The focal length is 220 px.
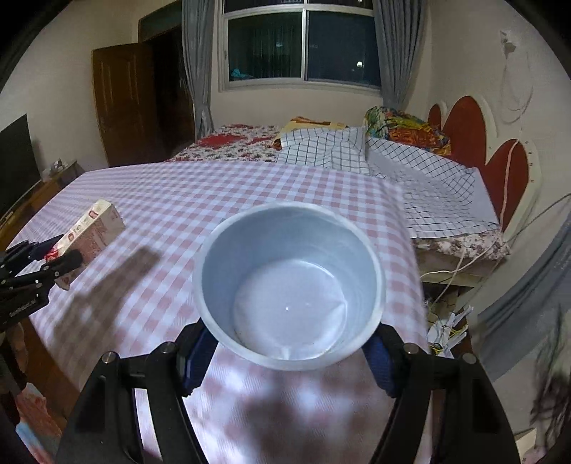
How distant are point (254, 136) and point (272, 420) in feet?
5.776

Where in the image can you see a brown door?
(117,104)

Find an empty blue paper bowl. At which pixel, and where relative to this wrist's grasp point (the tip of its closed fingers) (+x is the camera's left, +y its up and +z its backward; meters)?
(288,282), offset (0.001, 0.014, 0.000)

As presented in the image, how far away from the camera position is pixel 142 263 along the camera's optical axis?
23.8 centimetres

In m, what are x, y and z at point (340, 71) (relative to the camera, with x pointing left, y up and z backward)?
(-0.512, 1.678, -1.569)

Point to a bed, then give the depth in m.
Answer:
[392,157], 1.190 m

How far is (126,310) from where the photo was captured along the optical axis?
0.184 meters

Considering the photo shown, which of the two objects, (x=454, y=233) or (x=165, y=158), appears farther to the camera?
(x=165, y=158)

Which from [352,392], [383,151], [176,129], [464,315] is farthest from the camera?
[176,129]

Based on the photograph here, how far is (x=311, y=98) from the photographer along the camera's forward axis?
69.91 inches

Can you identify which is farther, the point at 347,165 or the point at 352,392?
the point at 347,165

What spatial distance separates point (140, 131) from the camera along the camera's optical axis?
6.635 ft

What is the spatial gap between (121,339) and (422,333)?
310 millimetres

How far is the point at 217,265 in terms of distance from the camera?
0.341 ft

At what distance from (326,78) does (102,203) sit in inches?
87.93

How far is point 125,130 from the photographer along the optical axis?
1.789m

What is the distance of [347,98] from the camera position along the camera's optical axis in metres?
1.709

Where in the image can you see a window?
(299, 43)

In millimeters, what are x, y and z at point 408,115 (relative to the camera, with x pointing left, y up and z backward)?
(-940, 1012, -1290)

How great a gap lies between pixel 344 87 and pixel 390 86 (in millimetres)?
447

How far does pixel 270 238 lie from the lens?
0.410 ft
